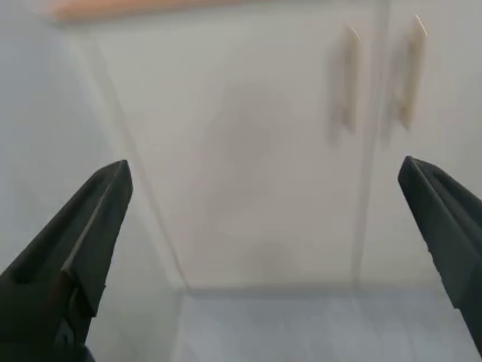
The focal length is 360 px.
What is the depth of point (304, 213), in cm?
69.8
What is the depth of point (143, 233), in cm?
75.0
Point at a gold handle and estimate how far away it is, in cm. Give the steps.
Pixel: (418, 34)
Endpoints: (404, 125), (421, 21)
Span in the image = sqrt((421 - 404)^2 + (125 - 21)^2) = 105 px
Real span ≈ 15.0 cm
Depth = focal length * real span / span in the image = 360 * 15.0 / 105 = 51.4 cm
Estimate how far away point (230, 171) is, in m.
0.640
